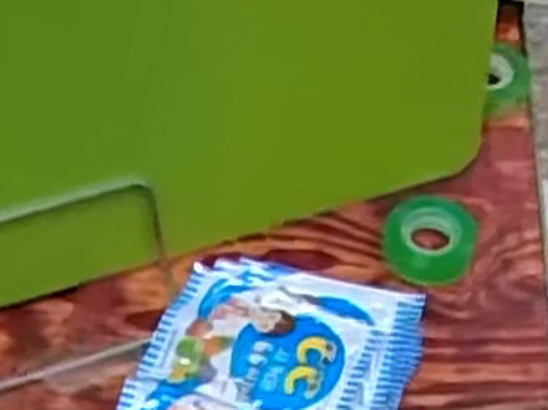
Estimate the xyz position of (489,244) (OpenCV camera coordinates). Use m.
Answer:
(0.124, 0.023, 0.671)

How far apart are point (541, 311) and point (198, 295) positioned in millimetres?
194

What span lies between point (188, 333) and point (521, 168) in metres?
0.24

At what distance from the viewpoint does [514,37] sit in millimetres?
796

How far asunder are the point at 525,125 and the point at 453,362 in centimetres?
18.1

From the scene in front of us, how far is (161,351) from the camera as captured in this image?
57.4cm

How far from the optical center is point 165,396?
1.858ft

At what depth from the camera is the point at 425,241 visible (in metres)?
0.66

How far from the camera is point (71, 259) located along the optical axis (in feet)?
2.06

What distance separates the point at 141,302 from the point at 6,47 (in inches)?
6.21

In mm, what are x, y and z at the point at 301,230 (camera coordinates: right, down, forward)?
(16, 14, 668)

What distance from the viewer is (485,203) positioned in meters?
0.69

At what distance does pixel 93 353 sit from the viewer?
0.63 meters

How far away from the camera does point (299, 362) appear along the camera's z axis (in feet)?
1.84

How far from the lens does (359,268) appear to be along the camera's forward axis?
66.0 centimetres

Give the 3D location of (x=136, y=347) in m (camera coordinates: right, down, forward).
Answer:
(-0.071, 0.075, 0.630)

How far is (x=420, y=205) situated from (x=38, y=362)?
225 millimetres

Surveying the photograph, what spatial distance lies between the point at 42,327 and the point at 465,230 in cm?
24.0
